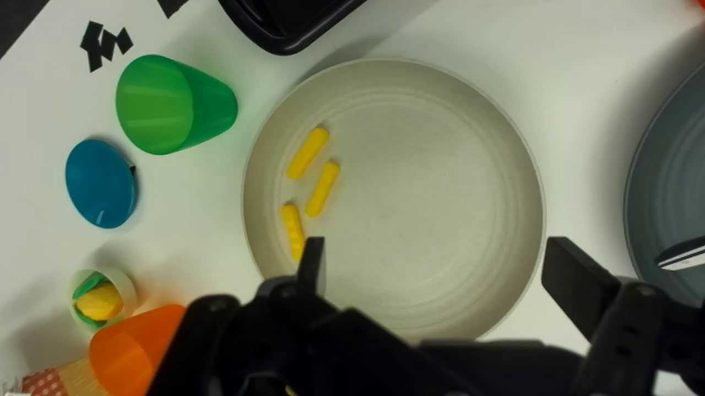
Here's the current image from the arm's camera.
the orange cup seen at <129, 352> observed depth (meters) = 0.386
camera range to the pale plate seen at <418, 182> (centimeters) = 33.9
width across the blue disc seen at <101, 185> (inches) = 3.9
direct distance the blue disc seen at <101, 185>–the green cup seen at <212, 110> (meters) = 0.199
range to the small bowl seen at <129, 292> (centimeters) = 43.7
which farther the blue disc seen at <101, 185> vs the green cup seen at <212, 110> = blue disc
